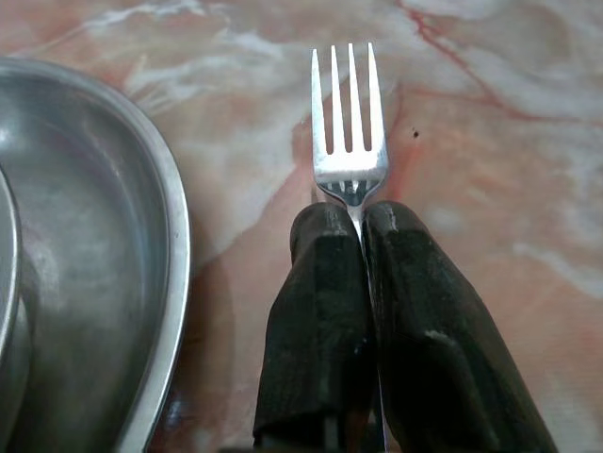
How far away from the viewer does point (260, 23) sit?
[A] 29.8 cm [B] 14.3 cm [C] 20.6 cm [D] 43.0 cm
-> C
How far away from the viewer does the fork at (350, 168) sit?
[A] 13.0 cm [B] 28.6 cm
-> A
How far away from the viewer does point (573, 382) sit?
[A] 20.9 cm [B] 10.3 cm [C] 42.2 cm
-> B
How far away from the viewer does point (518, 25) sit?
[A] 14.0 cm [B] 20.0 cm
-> B
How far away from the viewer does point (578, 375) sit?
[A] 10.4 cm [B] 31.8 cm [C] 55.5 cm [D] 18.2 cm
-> A
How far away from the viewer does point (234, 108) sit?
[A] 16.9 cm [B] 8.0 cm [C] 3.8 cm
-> A
